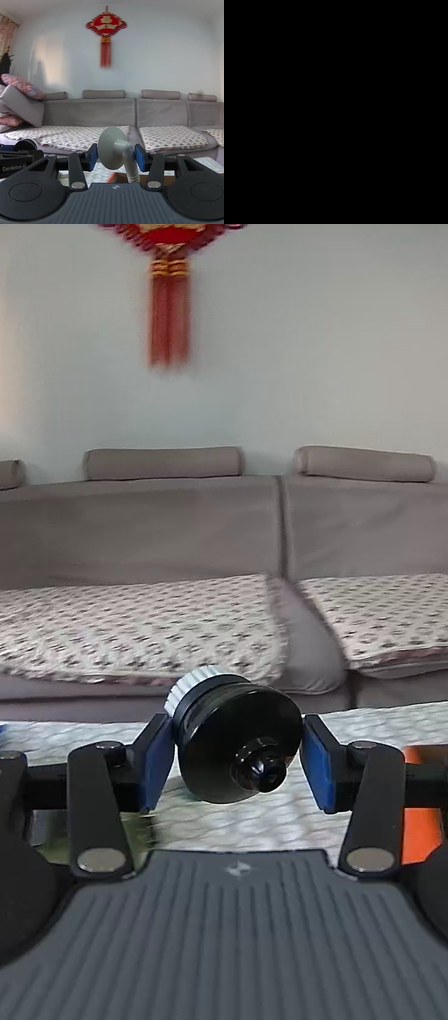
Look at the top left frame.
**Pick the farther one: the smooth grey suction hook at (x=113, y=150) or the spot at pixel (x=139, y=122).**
The more distant is the spot at pixel (x=139, y=122).

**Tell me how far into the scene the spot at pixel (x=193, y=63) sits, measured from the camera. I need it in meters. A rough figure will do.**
Looks like 1.26 m.

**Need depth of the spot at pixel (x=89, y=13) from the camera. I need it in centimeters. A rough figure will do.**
127 cm, roughly.

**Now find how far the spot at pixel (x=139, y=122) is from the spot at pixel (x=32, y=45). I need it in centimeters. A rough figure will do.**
Best guess: 174 cm.

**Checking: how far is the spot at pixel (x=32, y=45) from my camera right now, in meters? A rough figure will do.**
Approximately 1.35 m.

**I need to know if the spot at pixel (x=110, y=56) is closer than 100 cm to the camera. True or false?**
false

